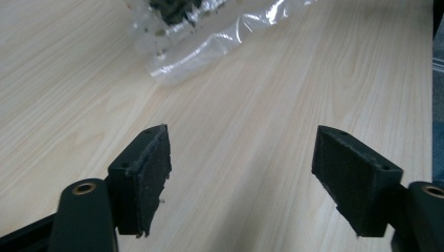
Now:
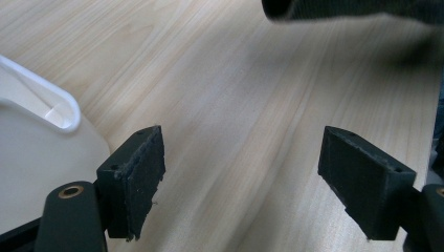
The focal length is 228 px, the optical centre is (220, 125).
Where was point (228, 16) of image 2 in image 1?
[191, 118]
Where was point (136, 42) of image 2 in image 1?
[82, 159]
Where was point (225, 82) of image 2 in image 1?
[184, 219]
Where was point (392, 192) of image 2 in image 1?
on the gripper
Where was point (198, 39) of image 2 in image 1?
hidden
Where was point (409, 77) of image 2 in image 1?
hidden
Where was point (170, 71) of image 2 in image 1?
hidden
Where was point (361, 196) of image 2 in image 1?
on the gripper
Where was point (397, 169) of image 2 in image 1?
on the gripper
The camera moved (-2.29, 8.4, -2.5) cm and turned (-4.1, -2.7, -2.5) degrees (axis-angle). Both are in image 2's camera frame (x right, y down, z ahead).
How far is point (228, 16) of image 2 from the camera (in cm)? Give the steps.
In image 1: (191, 118)
Lens distortion: small
Without the rotation = (191, 118) rotated by (4.1, 2.7, 2.5) degrees = (202, 101)
Disparity in y = 101 - 16 = 85 px
Pixels from centre = 101 - 125 = -24 px
Depth = (focal length * move down - pixels from centre * move ahead) / disparity = (228 * 8.4 - (-24) * (-2.5)) / 85 = (1915.2 - 60) / 85 = 1855.2 / 85 = 21.8 cm
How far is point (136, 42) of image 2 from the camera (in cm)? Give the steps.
In image 1: (82, 159)
Lens distortion: small
Without the rotation = (82, 159) rotated by (4.1, 2.7, 2.5) degrees = (96, 136)
Disparity in y = 136 - 42 = 94 px
Pixels from centre = 136 - 125 = 11 px
Depth = (focal length * move down - pixels from centre * move ahead) / disparity = (228 * 8.4 - 11 * (-2.5)) / 94 = (1915.2 - (-27.5)) / 94 = 1942.7 / 94 = 20.7 cm
